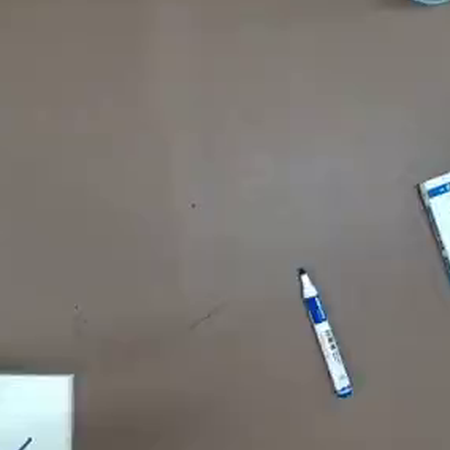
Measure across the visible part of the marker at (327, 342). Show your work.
True size ≈ 13.5 cm
Opposite edges: (302, 269), (346, 396)
Apparent size = √((346 - 302)² + (396 - 269)²) = 134 px
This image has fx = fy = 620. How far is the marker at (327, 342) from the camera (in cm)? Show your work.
Depth = focal length · true size / apparent size = 620 · 13.5 / 134 = 62.5 cm
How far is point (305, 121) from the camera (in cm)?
62.6
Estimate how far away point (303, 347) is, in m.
0.627
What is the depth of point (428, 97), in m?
0.629
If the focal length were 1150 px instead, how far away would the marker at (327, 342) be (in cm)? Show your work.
Depth = focal length · true size / apparent size = 1150 · 13.5 / 134 = 115.9 cm
